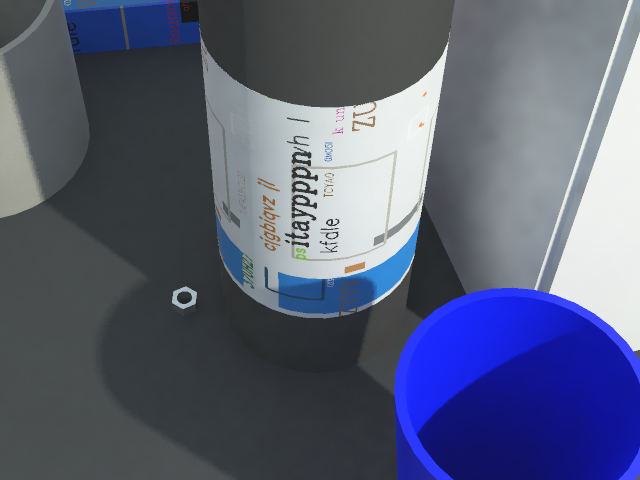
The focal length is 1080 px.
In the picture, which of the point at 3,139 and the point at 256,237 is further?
the point at 3,139

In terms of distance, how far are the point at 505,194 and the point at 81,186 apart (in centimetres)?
19.7

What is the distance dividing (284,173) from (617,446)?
127 mm

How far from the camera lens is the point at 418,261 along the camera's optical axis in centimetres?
45.8

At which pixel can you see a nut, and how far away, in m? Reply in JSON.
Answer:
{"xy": [182, 295], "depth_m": 0.441}

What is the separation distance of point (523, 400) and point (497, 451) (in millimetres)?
33

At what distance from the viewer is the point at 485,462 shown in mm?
384

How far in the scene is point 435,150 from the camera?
17.49 inches

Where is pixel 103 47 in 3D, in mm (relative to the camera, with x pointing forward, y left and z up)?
(525, 105, 94)

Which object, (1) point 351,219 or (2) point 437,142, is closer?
(1) point 351,219

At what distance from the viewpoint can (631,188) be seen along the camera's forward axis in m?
0.34

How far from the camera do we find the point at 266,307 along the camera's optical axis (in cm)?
39.5

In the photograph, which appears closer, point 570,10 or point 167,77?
point 570,10

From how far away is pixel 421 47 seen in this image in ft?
0.98

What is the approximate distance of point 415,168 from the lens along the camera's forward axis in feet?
1.14

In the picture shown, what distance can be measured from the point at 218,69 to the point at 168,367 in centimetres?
15.2

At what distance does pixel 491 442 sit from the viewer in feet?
1.23

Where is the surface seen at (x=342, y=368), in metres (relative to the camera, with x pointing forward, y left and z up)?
(0.424, -0.009, -0.051)
